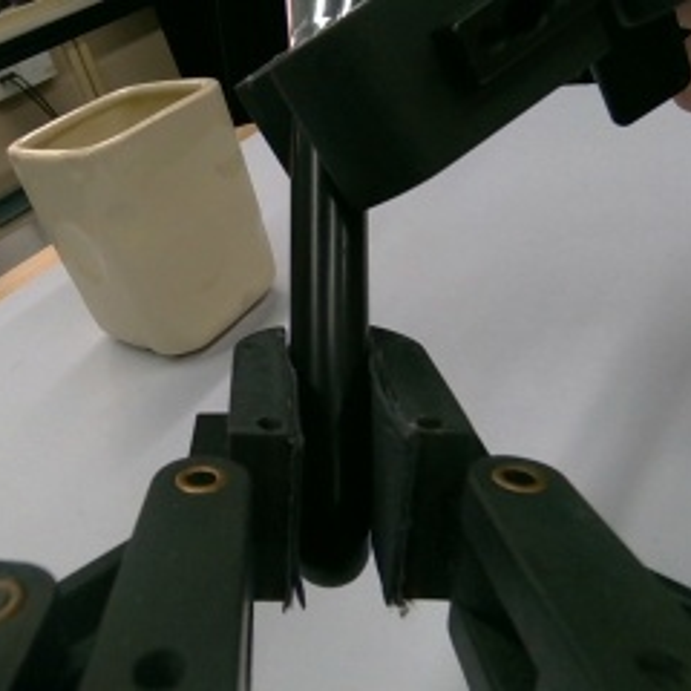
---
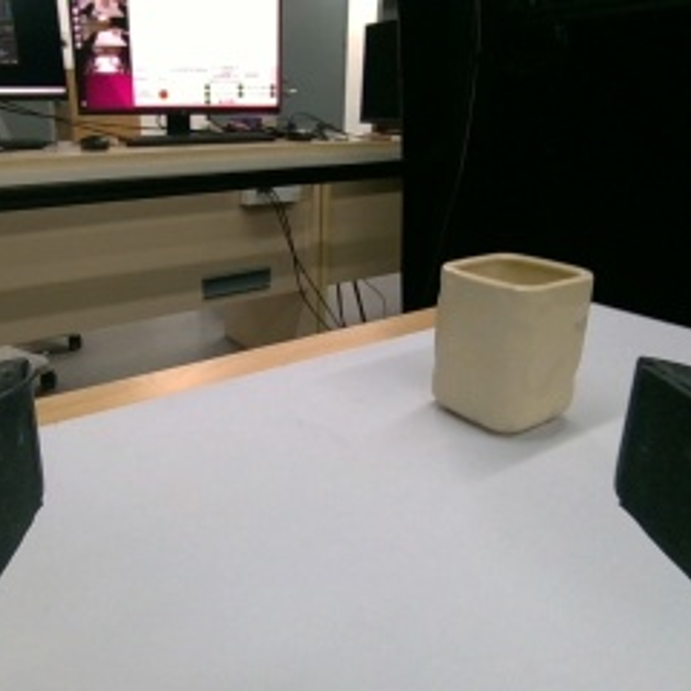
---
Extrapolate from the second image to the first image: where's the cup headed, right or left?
left
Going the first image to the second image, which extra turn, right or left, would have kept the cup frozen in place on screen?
right
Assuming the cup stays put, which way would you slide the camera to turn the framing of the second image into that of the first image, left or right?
right
